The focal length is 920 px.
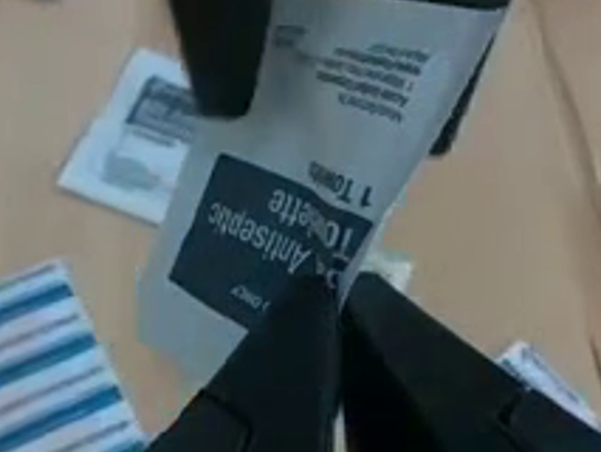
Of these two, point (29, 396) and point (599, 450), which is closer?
point (599, 450)

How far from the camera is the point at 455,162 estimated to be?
0.286 meters

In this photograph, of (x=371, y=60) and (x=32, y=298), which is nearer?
(x=371, y=60)

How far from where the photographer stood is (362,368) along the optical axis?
0.291ft

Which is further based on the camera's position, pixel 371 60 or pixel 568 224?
pixel 568 224

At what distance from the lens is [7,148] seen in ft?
0.852

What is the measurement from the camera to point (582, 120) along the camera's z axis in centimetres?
30.4

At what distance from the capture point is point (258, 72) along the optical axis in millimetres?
116

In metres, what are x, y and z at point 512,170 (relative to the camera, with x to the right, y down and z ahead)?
(0.066, -0.018, 0.288)

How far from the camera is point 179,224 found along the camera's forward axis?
135 millimetres

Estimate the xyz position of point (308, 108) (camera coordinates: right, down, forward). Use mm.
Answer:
(1, -16, 122)

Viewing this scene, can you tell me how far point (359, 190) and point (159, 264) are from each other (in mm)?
37

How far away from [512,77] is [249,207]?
20.3 centimetres

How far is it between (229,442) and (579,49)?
0.284 metres

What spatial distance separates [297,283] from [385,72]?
0.031 m

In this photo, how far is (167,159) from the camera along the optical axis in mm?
266

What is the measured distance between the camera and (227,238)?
0.421 ft
